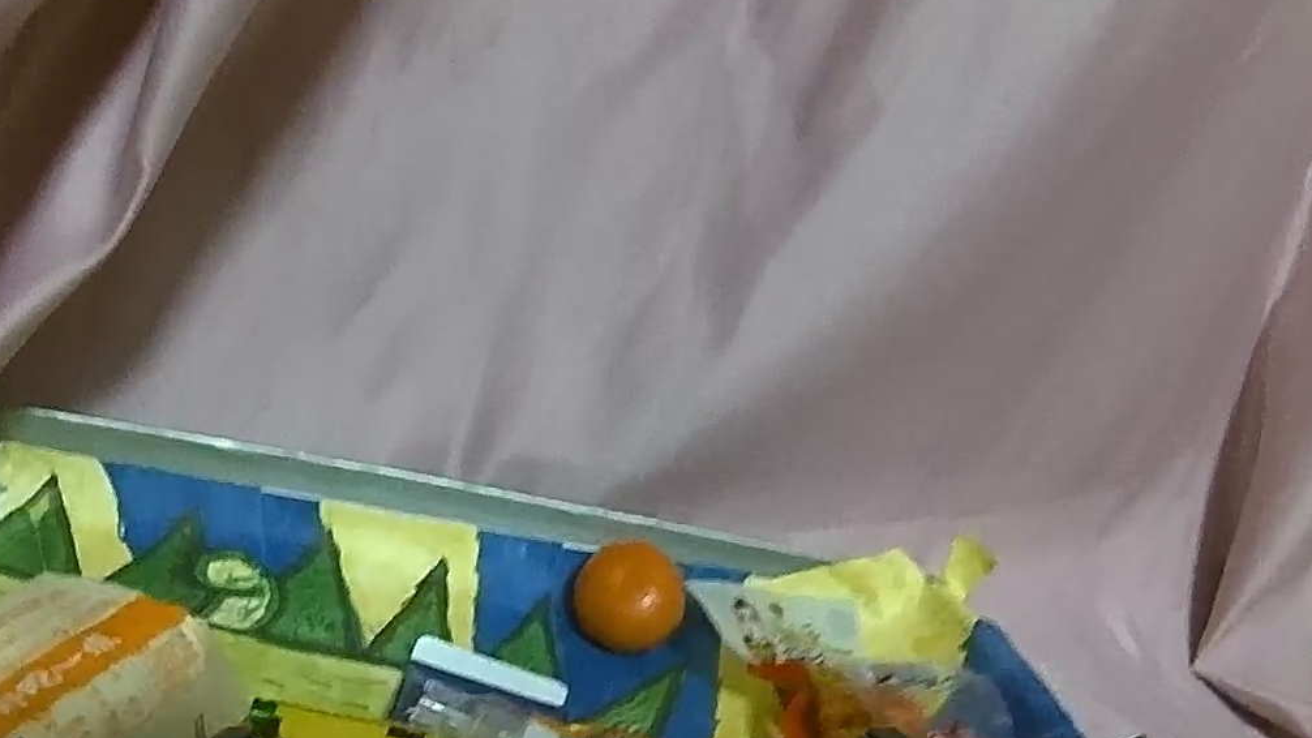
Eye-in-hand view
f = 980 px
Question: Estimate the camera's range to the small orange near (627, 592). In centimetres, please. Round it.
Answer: around 31 cm

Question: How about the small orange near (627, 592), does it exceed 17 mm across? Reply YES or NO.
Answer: YES

